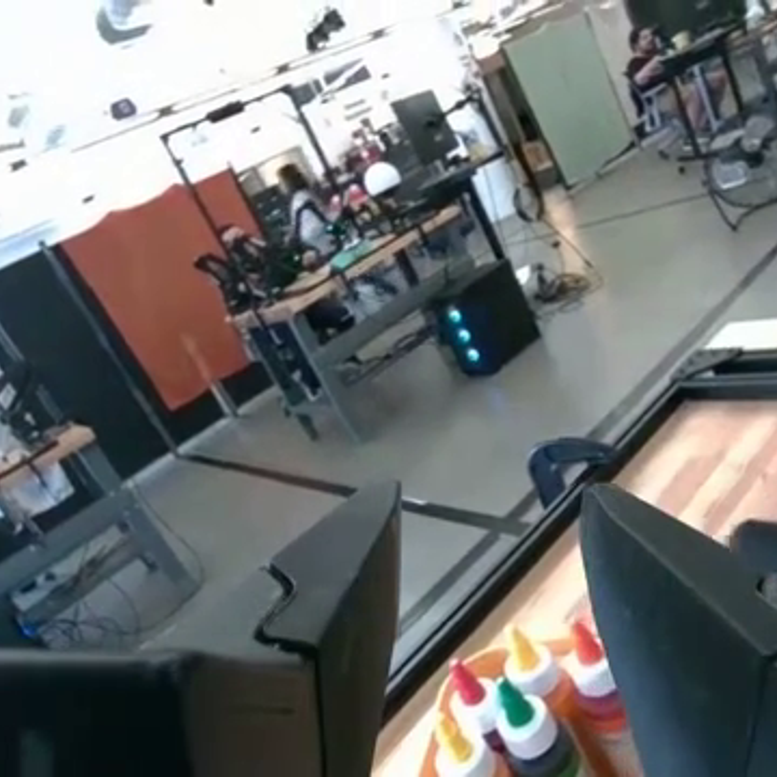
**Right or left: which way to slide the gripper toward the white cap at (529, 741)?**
Right, no doubt.

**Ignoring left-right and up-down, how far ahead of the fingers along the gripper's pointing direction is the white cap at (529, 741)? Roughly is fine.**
0.17 meters more.

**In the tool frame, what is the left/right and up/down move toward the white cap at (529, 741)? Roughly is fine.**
The gripper should go 0.03 meters to the right and 0.23 meters down.

